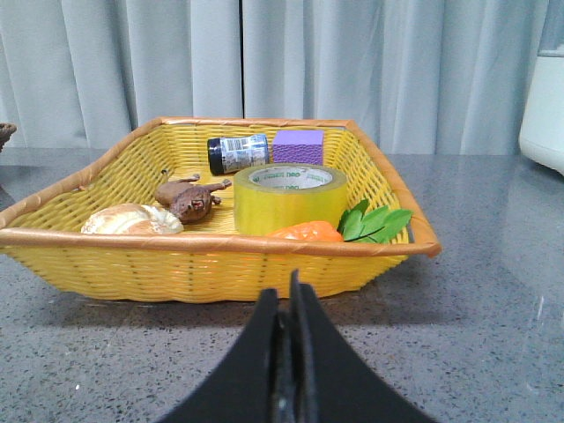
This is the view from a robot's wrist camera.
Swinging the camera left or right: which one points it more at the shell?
left

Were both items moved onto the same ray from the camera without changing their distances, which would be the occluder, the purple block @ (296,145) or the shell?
the shell

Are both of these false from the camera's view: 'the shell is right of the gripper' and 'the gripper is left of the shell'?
yes

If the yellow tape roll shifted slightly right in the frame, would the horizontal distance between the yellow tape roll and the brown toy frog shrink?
no

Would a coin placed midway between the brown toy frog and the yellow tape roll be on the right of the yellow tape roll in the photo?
no

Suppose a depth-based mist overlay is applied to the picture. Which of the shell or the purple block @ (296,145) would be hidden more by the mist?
the purple block

